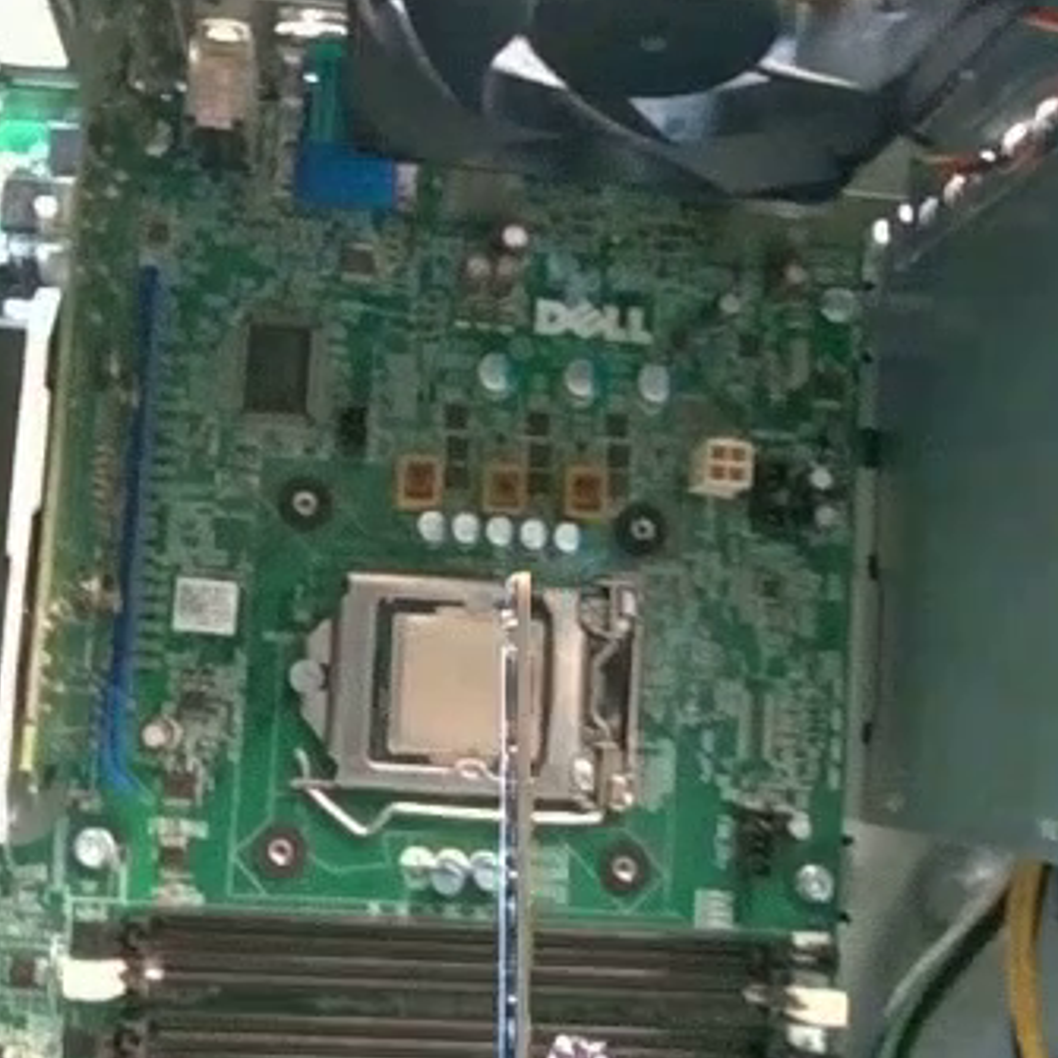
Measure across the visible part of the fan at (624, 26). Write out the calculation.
Actual size ~ 9.6 cm
Opposite edges: (352, 26), (999, 26)
Apparent size = 999 - 352 = 647 px
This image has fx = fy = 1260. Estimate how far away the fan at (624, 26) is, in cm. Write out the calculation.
Distance from the camera = focal length * actual size / apparent size = 1260 * 9.6 / 647 = 18.7 cm
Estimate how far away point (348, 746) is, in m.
0.27
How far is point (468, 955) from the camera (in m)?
0.27
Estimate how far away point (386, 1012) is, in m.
0.27
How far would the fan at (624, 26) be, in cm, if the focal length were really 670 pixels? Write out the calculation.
Distance from the camera = focal length * actual size / apparent size = 670 * 9.6 / 647 = 9.9 cm
